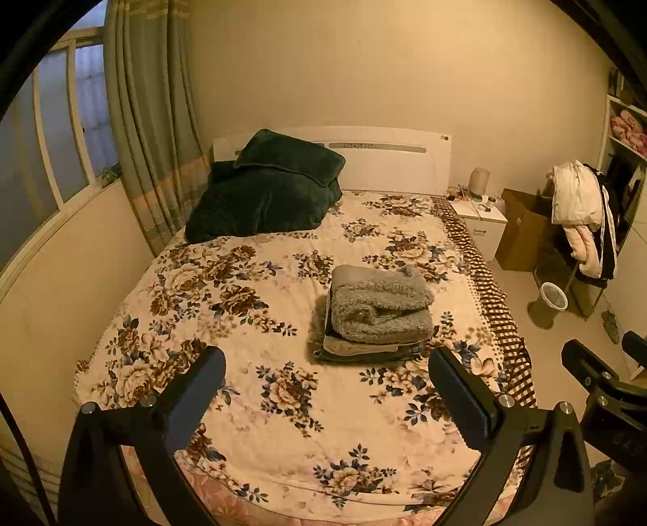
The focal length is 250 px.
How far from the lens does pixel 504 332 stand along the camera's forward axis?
69.2cm

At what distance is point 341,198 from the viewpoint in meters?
1.522

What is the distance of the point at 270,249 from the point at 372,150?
97.7 centimetres

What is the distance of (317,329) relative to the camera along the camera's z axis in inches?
30.85

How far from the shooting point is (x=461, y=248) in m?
1.074

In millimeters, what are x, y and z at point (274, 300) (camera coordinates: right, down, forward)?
(-185, 105, 888)

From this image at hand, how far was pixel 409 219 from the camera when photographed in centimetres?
129.8

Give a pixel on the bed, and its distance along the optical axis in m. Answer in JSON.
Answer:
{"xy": [251, 409], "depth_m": 0.581}

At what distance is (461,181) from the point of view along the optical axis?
5.232 ft

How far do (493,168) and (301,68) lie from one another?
1.577 meters

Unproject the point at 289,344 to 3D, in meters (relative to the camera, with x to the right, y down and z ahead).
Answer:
(-0.110, 0.227, 0.745)

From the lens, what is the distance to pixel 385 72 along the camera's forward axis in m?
1.177

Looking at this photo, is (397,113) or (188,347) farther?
(397,113)

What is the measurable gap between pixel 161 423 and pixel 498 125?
2.115 m

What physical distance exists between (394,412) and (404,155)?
1526 mm

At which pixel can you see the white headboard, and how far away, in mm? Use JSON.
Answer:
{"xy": [388, 162], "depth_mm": 1522}

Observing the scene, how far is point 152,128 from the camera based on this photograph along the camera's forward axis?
994 mm

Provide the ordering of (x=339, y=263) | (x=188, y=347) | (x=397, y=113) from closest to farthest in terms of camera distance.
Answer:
(x=188, y=347)
(x=339, y=263)
(x=397, y=113)

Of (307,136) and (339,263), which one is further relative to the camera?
(307,136)
